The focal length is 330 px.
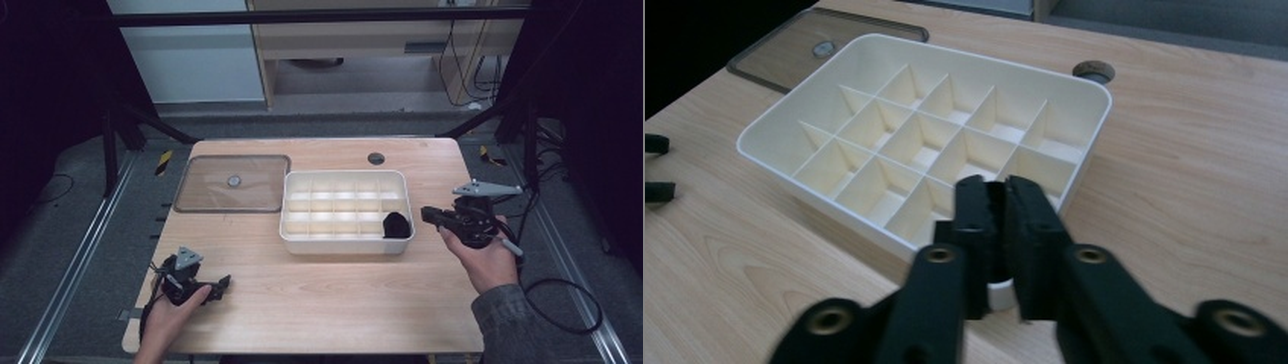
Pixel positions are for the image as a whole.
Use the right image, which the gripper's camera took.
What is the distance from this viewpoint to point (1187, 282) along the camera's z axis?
246 mm

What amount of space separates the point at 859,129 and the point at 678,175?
9.71 inches

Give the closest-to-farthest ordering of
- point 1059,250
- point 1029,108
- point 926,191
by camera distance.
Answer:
point 1059,250, point 926,191, point 1029,108

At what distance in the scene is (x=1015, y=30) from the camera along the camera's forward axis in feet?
1.564

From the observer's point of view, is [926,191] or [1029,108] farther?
[1029,108]

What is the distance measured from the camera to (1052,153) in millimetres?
331

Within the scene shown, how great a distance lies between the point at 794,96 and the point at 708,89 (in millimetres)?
286

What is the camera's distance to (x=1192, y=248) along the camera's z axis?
0.853 feet

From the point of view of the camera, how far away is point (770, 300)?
28.8cm

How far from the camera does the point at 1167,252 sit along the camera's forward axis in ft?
0.857

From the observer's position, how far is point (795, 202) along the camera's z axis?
34.8cm

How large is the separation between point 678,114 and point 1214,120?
0.690 meters

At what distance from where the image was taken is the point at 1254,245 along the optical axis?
25.4 cm

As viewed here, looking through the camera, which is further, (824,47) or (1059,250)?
(824,47)

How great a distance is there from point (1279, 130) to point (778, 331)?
1.597 ft

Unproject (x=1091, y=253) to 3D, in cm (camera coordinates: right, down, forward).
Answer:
(2.8, 1.6, 7.3)

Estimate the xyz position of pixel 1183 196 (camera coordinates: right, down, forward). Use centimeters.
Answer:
(19.1, 1.3, 28.7)

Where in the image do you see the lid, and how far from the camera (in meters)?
(797, 46), 0.550 meters
